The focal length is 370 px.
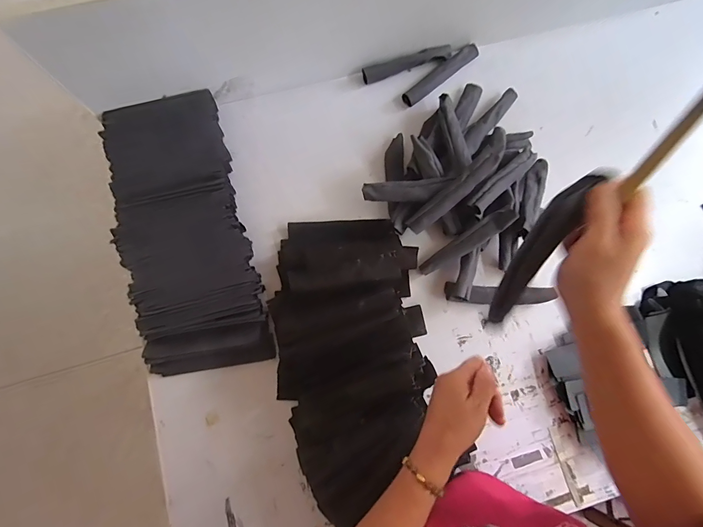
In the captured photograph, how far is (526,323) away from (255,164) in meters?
0.58

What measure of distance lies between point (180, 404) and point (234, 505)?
0.18 metres

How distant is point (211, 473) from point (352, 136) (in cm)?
64.3

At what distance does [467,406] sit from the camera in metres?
0.38

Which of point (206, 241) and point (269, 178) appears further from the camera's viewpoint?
point (269, 178)

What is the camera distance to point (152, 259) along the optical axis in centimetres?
64.0

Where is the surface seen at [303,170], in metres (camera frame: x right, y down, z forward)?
(-0.093, -0.181, 0.719)

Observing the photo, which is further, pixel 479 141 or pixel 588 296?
pixel 479 141

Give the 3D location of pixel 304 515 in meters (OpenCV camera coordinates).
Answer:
(-0.073, 0.399, 0.590)

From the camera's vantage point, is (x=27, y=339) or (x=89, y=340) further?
(x=89, y=340)

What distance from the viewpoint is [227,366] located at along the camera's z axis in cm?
63.1

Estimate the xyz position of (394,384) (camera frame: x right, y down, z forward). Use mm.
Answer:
(72, 197, 601)

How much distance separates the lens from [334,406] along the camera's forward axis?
0.60 metres

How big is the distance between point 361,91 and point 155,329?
58.2 centimetres

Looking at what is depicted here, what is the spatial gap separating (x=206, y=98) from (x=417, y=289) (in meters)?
0.53

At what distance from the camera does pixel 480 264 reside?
67.7 centimetres

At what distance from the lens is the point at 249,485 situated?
60.3 cm

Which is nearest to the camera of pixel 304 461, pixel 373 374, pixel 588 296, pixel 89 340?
pixel 588 296

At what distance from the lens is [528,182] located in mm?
679

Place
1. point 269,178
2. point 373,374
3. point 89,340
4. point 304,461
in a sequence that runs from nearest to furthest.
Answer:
point 304,461
point 373,374
point 269,178
point 89,340

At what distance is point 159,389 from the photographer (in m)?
0.62

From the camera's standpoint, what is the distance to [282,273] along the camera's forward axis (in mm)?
646

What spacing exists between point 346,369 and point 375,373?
0.165ft
